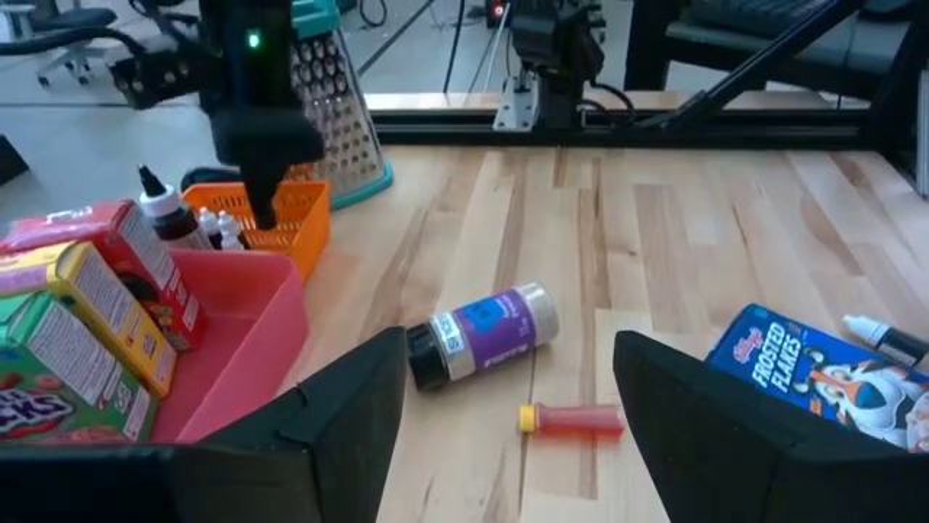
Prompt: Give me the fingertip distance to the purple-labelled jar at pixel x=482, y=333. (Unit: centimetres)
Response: 21.3 centimetres

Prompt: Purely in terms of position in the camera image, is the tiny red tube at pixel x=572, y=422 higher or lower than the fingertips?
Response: lower

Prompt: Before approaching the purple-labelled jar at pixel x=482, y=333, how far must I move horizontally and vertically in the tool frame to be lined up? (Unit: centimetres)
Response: left 0.1 centimetres, down 9.7 centimetres

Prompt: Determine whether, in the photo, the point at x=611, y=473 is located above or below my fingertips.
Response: below

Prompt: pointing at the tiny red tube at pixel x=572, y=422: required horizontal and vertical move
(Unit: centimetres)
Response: right 5.5 centimetres, down 13.9 centimetres

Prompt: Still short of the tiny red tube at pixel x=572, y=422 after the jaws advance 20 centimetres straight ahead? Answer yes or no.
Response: no

